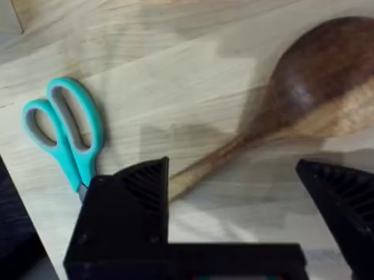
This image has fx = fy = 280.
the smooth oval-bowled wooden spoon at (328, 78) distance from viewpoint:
18.2 centimeters
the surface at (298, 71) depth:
18.3 centimeters
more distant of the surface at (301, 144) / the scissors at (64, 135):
the scissors at (64, 135)
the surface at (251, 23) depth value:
19.2 centimeters
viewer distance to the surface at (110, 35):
21.8 centimeters
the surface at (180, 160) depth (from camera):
23.6 centimeters
